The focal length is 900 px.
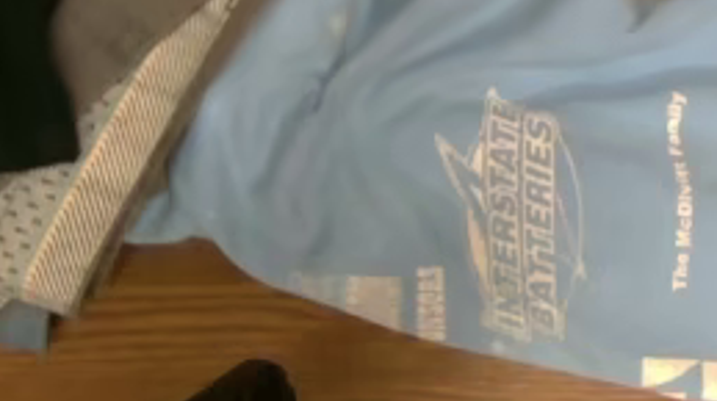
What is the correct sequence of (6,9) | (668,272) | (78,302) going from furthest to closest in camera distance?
1. (668,272)
2. (78,302)
3. (6,9)

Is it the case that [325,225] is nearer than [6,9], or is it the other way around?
[6,9]

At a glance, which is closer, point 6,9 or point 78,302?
point 6,9

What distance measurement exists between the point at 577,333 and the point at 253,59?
197 millimetres

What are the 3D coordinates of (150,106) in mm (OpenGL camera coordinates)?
(-80, 39, -387)

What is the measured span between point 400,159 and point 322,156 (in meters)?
0.037

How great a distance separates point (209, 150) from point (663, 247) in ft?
0.702

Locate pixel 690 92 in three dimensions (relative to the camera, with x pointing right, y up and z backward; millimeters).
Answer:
(160, 51, -413)

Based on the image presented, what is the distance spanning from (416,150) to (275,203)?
68 mm

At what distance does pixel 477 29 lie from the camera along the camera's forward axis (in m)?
0.415

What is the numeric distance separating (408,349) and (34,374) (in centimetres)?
16.9

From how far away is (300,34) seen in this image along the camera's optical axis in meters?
0.410

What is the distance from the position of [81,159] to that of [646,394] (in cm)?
27.0

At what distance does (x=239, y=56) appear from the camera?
16.15 inches

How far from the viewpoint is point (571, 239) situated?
0.429 meters

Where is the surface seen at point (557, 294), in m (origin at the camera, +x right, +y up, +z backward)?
(0.096, -0.046, -0.431)

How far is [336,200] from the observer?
43.3cm

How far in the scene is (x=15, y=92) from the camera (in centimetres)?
35.4

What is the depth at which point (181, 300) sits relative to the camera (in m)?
0.455

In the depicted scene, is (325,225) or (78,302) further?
(325,225)

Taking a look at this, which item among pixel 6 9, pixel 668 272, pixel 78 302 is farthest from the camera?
pixel 668 272

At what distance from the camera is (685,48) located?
0.410 meters

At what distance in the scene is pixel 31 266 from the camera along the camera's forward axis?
0.379m
